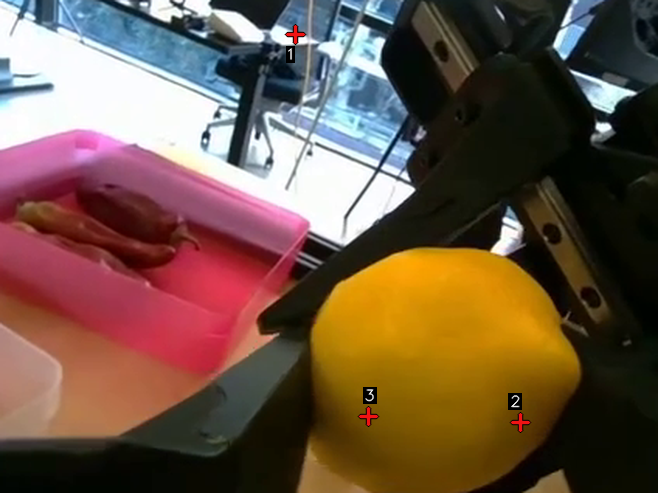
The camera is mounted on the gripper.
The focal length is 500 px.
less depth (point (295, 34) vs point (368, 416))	point (368, 416)
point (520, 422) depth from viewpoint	80 mm
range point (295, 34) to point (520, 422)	2439 mm
